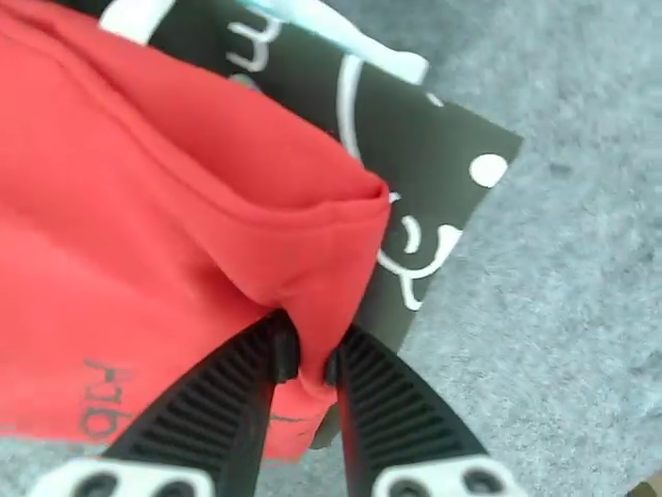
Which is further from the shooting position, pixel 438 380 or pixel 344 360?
pixel 438 380

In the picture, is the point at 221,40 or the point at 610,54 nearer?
the point at 221,40

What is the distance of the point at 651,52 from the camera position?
18.0 cm

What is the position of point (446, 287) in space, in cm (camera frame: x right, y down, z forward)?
(5.4, 2.0, 21.3)

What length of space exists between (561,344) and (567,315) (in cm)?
1.5

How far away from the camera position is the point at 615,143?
0.190 m

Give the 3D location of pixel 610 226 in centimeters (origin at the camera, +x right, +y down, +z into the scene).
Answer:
(12.1, -0.7, 20.0)

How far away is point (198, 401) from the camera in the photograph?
9.3 cm

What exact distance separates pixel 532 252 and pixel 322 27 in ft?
0.417

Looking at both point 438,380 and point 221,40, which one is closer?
point 221,40

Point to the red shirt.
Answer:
(156, 238)

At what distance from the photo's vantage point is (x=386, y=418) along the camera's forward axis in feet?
0.301

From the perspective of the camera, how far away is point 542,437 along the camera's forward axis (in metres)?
0.234

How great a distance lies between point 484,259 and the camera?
0.208 m

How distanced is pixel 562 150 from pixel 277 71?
0.124 metres

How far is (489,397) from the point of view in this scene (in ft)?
0.751

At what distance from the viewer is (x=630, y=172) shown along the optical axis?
19.3 cm

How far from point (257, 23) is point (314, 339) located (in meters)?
0.089
